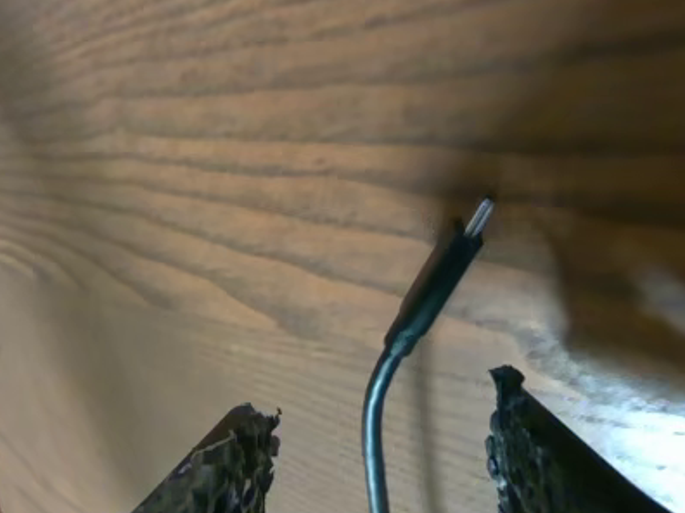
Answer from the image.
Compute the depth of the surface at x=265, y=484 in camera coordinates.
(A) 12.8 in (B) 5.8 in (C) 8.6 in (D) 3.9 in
D
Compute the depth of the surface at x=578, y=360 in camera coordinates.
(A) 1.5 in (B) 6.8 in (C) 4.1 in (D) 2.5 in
C
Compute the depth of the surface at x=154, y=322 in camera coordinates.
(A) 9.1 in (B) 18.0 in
A
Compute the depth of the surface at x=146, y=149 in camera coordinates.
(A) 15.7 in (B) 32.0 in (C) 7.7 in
C
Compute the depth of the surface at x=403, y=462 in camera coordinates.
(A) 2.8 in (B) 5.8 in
B
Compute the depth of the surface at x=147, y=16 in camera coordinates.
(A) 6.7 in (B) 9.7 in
A
